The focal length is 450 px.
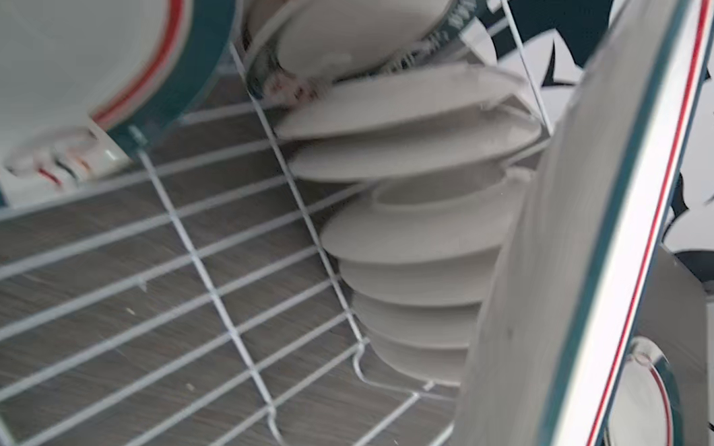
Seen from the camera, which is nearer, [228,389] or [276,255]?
[228,389]

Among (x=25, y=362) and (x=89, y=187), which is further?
(x=89, y=187)

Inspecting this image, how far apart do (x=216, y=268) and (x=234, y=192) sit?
0.05m

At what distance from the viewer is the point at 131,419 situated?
274mm

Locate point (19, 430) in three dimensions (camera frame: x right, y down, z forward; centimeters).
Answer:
(-16.8, 10.1, 25.1)

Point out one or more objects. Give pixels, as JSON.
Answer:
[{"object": "white plate", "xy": [564, 320]}]

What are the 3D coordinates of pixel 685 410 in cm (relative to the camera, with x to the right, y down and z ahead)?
(53.8, 28.7, 63.5)

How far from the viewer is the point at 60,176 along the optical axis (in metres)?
0.27

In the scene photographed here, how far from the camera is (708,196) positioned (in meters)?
0.64

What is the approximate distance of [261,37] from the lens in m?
0.28

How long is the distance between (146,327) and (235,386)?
6.3cm

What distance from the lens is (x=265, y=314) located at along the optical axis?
0.33 metres

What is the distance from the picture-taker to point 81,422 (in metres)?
0.26

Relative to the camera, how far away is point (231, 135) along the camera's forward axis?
34.8 centimetres

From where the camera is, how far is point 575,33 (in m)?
0.53

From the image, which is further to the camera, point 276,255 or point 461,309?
point 276,255

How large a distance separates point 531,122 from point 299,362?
8.75 inches

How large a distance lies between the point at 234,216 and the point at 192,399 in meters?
0.12
